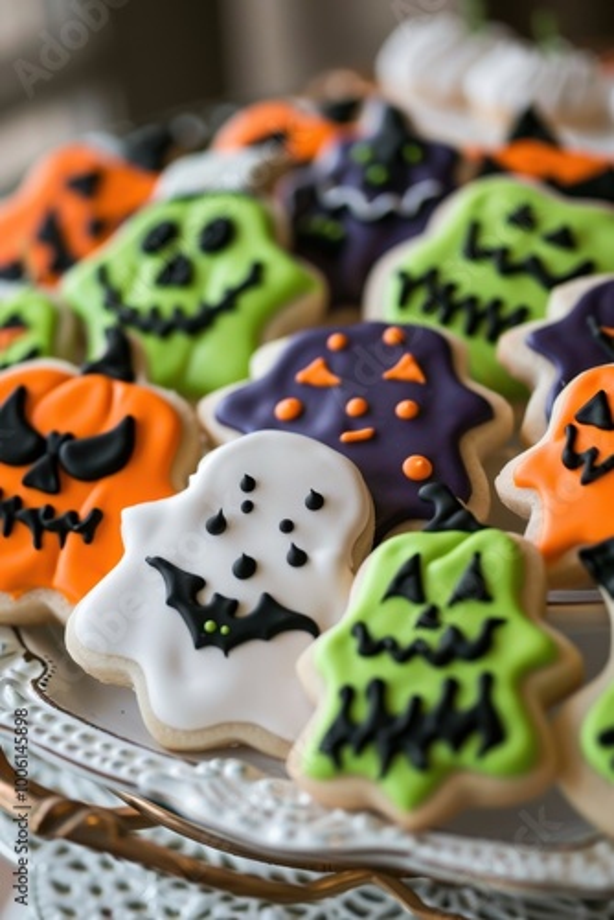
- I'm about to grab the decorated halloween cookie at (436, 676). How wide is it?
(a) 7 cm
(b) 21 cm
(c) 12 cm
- a
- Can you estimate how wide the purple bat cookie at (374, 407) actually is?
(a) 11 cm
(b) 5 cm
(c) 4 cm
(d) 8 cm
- d
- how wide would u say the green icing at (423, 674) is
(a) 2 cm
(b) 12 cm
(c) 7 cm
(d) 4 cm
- c
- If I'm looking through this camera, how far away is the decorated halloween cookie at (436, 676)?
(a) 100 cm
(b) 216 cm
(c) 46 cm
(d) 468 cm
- c
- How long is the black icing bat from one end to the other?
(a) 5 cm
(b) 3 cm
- a
